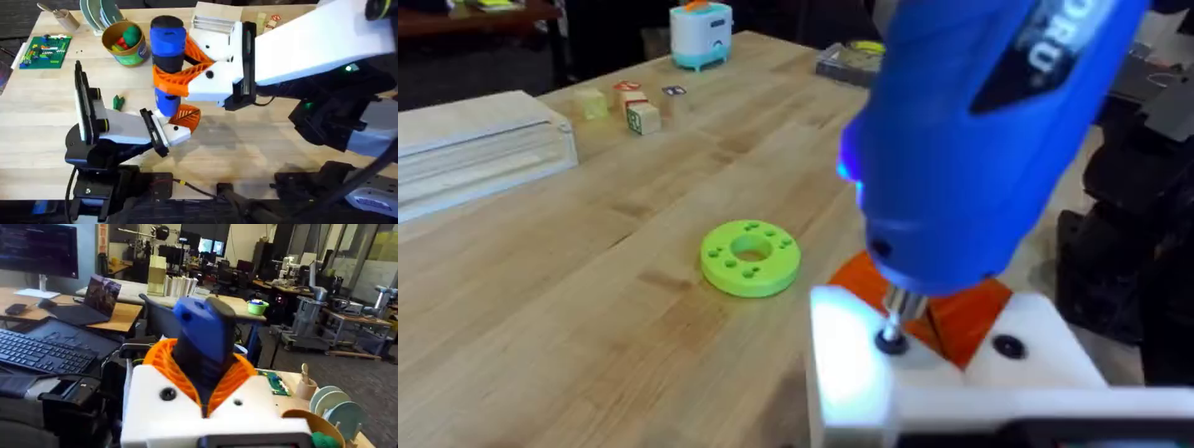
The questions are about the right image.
Q: I'm trying to tell which is farther from the camera, the surface at <1003, 84> or the lime-green disc at <751, 258>.
A: The lime-green disc at <751, 258>
Q: I'd like the distance from the camera to the surface at <674, 183>.
A: 0.507 meters
Q: Determine the distance from the surface at <488, 330> to the surface at <1003, 84>.
A: 0.367 meters
Q: distance from camera to the surface at <862, 53>?
A: 0.876 meters
